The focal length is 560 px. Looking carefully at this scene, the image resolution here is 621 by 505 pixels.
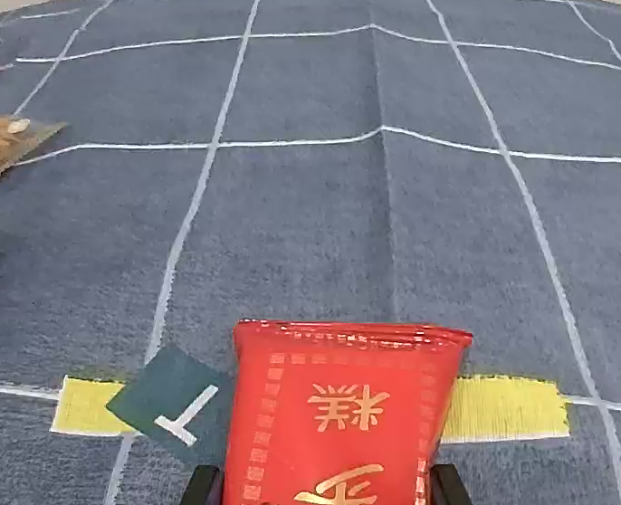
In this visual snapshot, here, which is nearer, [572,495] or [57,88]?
[572,495]

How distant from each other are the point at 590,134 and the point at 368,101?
0.11 meters

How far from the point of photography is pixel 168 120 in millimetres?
253

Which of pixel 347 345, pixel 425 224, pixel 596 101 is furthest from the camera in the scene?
pixel 596 101

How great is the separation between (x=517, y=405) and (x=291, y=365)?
61 millimetres

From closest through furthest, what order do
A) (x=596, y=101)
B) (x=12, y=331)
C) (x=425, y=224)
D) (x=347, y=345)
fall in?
1. (x=347, y=345)
2. (x=12, y=331)
3. (x=425, y=224)
4. (x=596, y=101)

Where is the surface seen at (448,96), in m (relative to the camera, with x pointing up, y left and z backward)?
(0.079, -0.067, -0.264)

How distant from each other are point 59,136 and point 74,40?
0.15 m

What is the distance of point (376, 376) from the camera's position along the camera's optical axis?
0.411 ft

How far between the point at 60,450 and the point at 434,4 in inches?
14.63

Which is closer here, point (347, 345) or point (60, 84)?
point (347, 345)

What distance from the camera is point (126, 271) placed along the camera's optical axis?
0.587ft

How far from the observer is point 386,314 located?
161 mm

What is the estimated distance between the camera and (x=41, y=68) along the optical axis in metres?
0.33

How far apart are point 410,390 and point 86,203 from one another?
150 mm

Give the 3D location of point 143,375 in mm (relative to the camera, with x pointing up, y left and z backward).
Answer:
(-33, 47, -148)

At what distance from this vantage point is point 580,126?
248mm

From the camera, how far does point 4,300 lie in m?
0.17

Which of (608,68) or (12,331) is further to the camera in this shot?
(608,68)

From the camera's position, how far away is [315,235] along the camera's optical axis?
18.8 centimetres

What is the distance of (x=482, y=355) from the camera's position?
5.88 inches

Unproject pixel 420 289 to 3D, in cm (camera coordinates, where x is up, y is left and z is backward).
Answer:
(-1.1, -3.4, -16.8)

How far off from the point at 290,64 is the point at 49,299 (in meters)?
0.18
